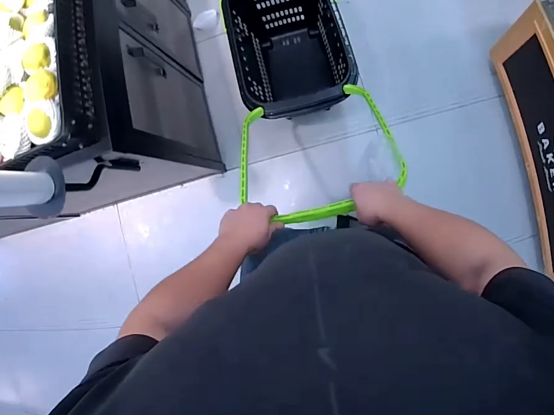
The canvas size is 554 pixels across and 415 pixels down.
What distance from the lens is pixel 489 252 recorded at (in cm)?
39.6

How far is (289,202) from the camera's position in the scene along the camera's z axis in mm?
1581

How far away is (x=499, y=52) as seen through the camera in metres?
1.257

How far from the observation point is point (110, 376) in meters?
0.245

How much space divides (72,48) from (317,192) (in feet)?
3.585

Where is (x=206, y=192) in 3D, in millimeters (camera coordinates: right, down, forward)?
(-301, -62, 1612)

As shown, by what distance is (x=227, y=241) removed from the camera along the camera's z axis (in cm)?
58.7

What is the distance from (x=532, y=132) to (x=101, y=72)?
1.409m

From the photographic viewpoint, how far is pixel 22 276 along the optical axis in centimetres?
180.9

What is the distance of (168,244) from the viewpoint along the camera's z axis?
5.302 ft

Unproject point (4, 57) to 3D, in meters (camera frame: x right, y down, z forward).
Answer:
(-0.573, -0.307, 0.609)

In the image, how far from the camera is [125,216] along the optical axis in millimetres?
1685

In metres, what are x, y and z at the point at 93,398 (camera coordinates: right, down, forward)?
(-0.123, 0.137, 0.220)

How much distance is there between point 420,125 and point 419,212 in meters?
0.805

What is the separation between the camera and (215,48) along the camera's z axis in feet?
5.019

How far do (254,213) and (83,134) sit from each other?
39.0cm
